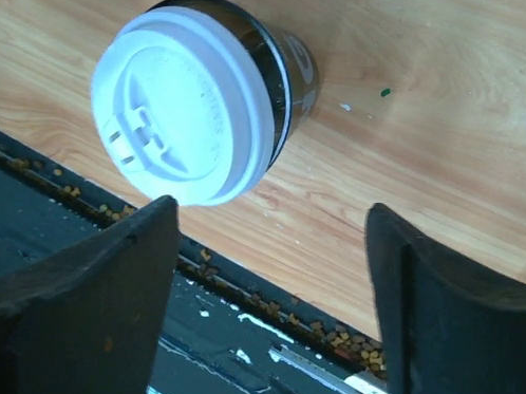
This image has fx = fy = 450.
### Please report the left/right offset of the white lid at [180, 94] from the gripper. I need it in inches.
Roughly 1.5 in left for the white lid at [180, 94].

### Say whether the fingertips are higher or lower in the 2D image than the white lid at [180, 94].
In the 2D image, the fingertips appear lower than the white lid at [180, 94].

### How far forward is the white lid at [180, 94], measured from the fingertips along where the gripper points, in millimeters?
Roughly 54 mm ahead of the tips.

